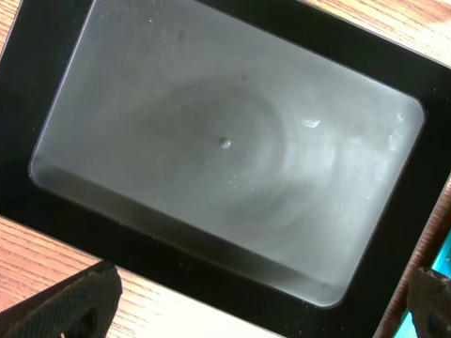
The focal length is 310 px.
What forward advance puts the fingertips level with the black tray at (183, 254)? 4.1 inches
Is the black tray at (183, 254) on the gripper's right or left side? left
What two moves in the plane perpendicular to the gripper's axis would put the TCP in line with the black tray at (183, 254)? 2.3 inches to the left, 3.2 inches down
